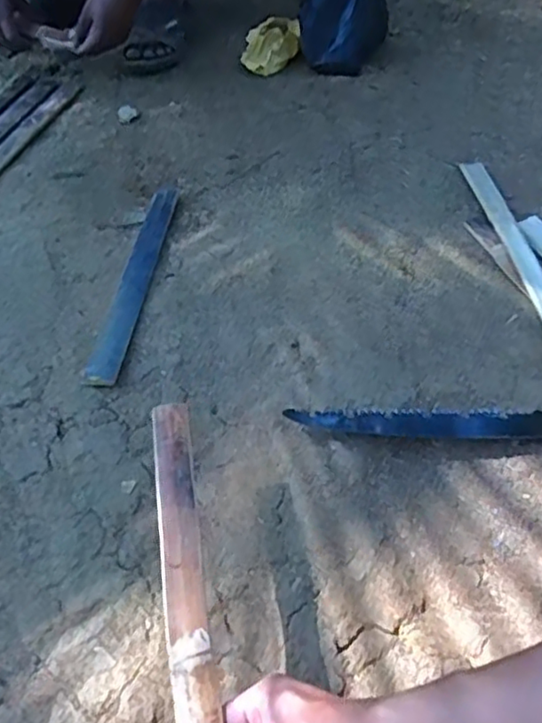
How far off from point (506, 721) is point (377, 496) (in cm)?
30.1

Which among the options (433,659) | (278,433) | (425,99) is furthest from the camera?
(425,99)

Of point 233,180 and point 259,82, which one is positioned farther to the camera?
point 259,82

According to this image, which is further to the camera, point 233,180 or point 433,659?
point 233,180

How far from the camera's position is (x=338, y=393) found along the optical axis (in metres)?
0.714

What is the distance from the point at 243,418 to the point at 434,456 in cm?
21.2

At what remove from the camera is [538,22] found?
1.243m

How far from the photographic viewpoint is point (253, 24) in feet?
4.262

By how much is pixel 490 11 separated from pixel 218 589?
131.1cm

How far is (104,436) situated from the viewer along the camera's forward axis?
2.325 feet

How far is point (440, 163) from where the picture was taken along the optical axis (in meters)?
0.973

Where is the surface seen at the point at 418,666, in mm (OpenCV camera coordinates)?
(126, 259, 559)

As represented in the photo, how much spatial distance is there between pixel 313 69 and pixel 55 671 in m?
1.061

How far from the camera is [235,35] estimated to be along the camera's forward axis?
4.219 ft

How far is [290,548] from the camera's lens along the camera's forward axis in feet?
2.061

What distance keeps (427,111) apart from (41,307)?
717 mm

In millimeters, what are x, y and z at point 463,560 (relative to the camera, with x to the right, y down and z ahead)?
(183, 189, 615)

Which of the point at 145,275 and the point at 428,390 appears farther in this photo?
the point at 145,275

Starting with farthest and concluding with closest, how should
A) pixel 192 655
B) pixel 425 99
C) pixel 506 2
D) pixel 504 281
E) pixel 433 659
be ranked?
pixel 506 2 > pixel 425 99 > pixel 504 281 > pixel 433 659 > pixel 192 655

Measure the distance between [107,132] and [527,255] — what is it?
72.6 cm

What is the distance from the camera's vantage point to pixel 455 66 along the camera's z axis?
1175 millimetres

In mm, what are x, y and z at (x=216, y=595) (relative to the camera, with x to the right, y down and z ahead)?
(-50, 215, 608)

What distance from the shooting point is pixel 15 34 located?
1143 mm
